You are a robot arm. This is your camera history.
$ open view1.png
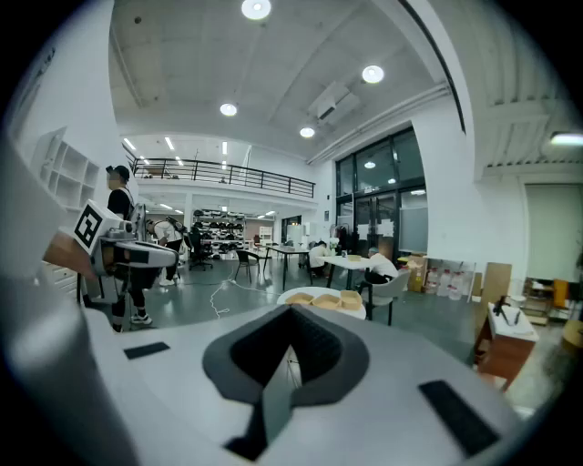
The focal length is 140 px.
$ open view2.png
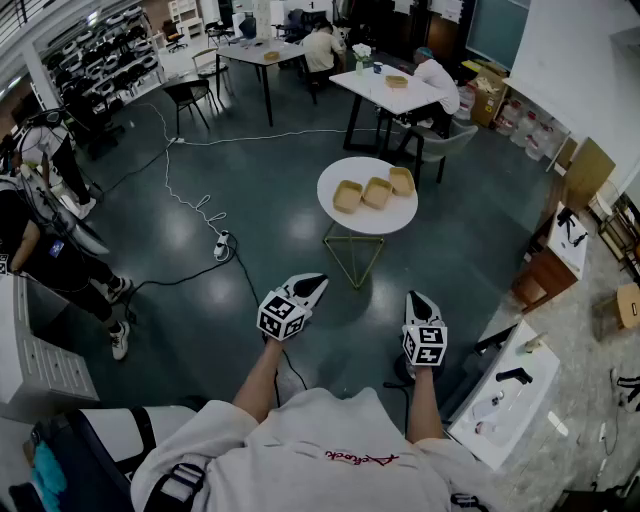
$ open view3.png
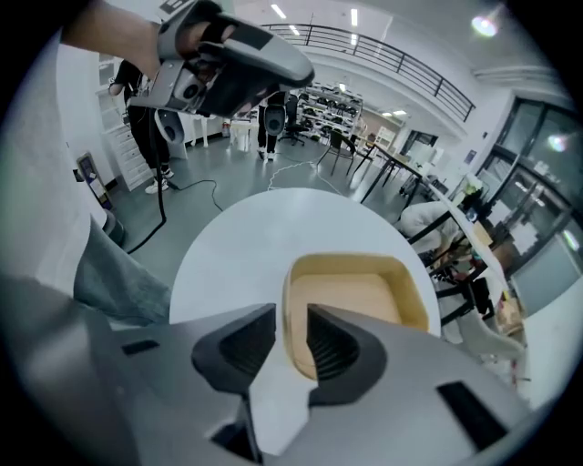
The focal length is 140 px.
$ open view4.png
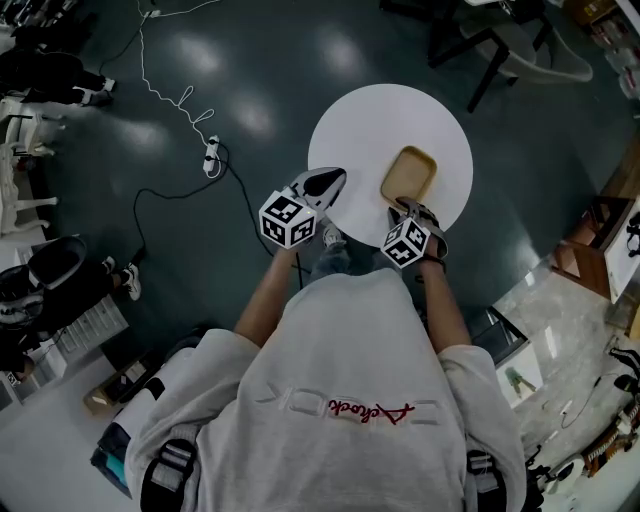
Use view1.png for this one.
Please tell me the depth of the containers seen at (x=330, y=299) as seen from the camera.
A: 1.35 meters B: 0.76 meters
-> B
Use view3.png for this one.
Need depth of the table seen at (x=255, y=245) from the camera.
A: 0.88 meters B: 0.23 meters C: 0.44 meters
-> B
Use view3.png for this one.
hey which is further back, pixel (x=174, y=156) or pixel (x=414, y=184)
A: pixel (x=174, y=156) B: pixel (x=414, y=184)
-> B
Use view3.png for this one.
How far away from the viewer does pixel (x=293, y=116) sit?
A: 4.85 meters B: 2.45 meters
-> B
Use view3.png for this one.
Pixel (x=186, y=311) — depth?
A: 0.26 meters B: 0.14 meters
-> B
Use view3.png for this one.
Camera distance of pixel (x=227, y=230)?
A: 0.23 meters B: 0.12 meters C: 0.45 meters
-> A
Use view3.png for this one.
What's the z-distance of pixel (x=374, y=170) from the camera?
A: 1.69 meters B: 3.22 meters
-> B
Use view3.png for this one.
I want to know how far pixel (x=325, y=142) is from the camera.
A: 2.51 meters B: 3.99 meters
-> B
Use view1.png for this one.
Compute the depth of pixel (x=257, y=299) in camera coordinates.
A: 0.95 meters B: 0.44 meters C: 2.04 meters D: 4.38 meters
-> C
